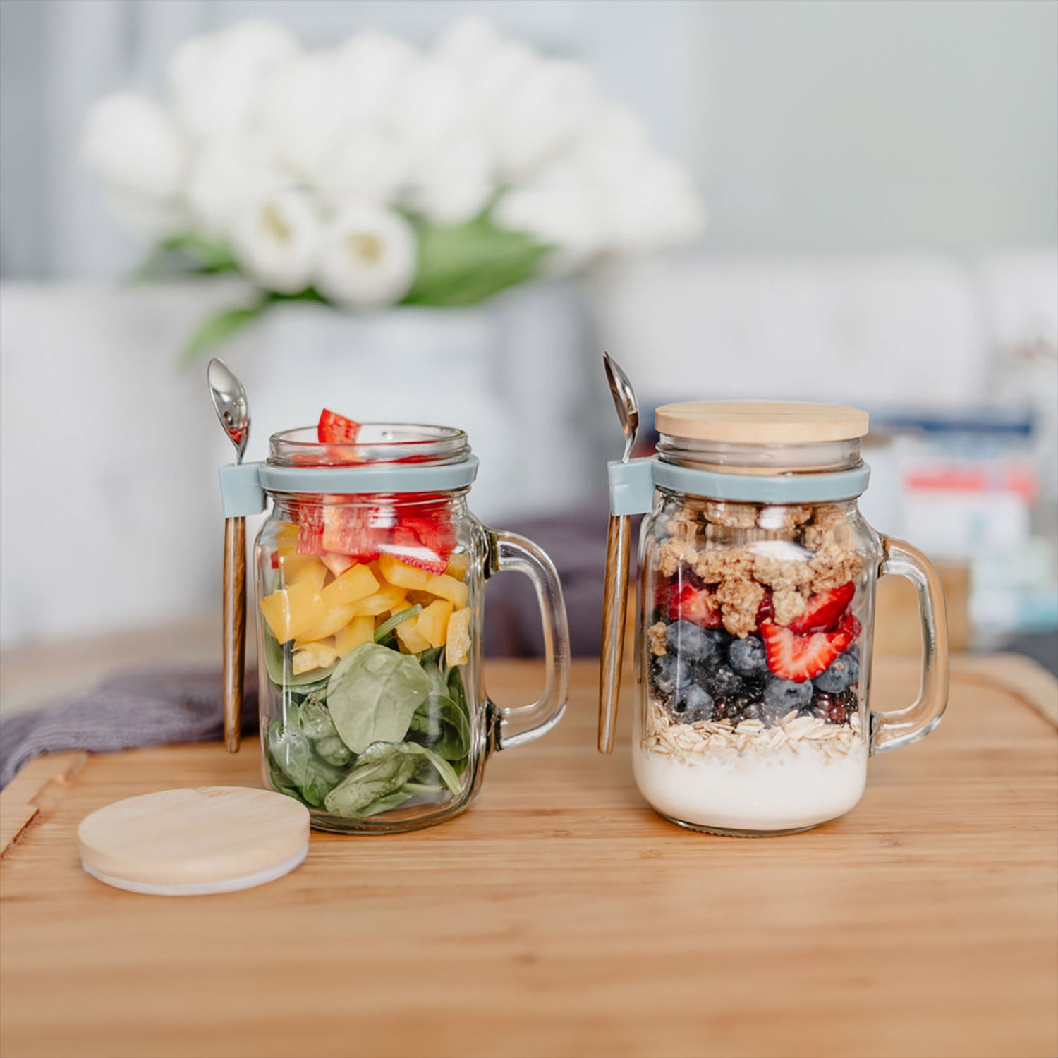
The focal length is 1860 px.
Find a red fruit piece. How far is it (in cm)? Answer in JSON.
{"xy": [801, 651], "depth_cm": 59.3}
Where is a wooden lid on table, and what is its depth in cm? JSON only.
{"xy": [196, 839], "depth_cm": 59.3}
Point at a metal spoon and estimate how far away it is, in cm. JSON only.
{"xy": [615, 568], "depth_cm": 63.4}
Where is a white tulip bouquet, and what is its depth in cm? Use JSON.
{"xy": [383, 171], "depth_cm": 97.0}
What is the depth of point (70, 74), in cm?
119.6
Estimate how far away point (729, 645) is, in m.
0.59
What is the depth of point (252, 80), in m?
0.98
